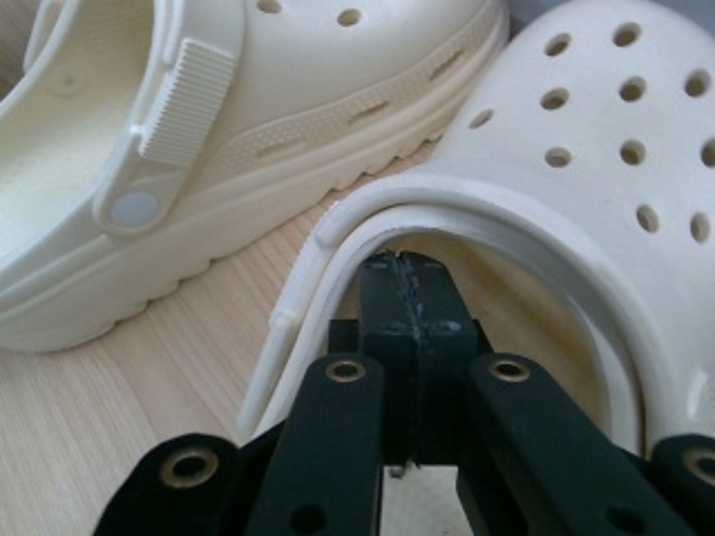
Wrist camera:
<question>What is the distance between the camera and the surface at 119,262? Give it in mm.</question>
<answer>~174 mm.</answer>
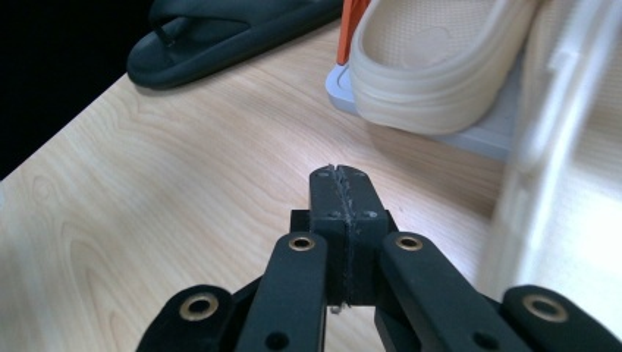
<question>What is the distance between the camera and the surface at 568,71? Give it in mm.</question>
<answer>~150 mm.</answer>
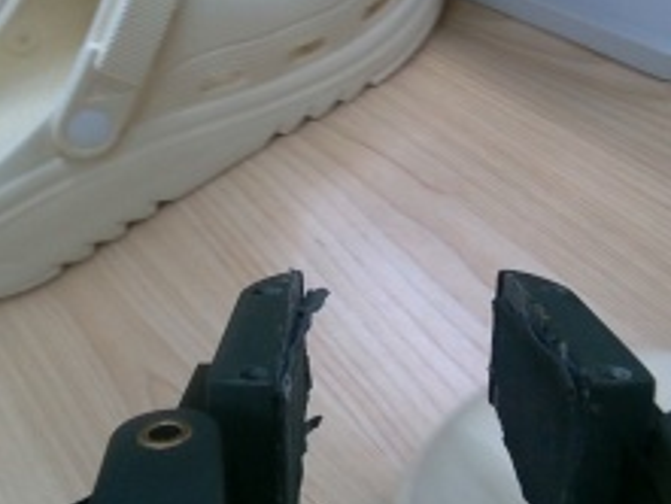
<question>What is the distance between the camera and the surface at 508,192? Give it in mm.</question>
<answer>~251 mm.</answer>
